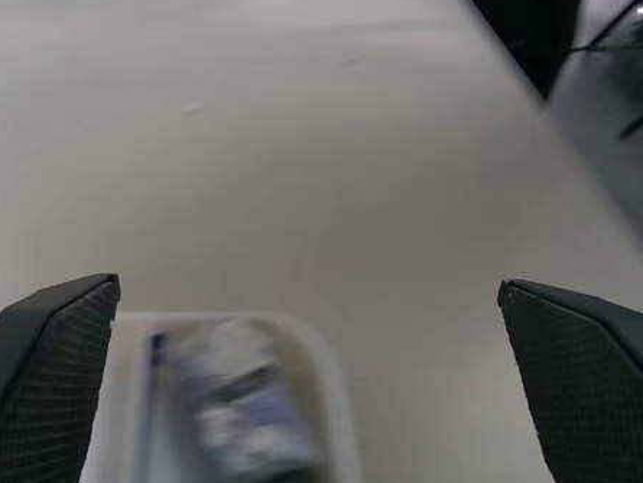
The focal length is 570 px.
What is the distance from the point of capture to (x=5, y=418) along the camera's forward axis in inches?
2.25

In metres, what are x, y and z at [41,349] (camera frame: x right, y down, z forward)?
(-0.034, 0.013, 0.066)

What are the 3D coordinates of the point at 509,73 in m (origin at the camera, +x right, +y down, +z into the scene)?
(0.085, -0.077, 0.269)

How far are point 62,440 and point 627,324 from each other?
0.248 feet

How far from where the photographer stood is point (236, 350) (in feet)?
0.414

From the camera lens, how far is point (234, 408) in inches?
4.64

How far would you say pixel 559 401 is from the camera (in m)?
0.086

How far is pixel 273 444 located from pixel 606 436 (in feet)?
0.204

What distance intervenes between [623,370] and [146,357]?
0.104 m

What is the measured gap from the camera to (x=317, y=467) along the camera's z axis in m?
0.121

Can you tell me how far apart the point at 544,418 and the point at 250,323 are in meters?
0.066

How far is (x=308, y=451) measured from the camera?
0.379ft

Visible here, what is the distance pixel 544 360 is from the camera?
0.091 meters

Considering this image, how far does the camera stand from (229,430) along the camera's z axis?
4.51 inches

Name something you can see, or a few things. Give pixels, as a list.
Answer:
- table (243,84)
